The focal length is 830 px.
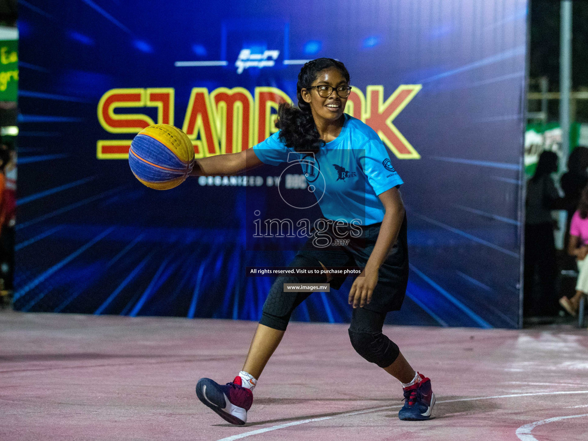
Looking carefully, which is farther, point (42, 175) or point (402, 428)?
point (42, 175)

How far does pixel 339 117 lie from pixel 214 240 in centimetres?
573

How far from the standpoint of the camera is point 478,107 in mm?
9667

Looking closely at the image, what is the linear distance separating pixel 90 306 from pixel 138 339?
2.25 m

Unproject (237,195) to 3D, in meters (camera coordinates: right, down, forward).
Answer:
(-0.70, -0.31, 10.21)

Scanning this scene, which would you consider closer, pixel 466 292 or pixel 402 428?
pixel 402 428

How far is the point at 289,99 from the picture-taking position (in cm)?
999

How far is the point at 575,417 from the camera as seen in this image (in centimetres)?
507

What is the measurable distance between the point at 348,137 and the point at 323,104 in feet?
0.77

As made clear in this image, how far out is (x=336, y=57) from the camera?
9963 mm

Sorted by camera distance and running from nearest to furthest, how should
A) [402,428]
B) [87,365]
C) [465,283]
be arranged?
[402,428]
[87,365]
[465,283]

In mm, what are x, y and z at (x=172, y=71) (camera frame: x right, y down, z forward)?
(-1521, -1864, 10413)

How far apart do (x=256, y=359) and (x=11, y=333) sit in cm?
498

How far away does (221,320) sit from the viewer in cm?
1033

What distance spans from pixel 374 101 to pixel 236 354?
3760mm

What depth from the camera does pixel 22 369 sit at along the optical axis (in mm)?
6589

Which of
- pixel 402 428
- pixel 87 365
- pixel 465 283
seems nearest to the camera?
pixel 402 428

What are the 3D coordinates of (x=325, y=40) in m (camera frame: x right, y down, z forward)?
(0.38, -2.17, 9.99)

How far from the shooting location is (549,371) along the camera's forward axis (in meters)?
7.02

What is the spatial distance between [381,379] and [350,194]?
2.21 meters

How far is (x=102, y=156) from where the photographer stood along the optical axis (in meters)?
10.6

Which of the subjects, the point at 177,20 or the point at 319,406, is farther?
the point at 177,20

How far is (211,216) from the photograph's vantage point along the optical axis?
1030cm
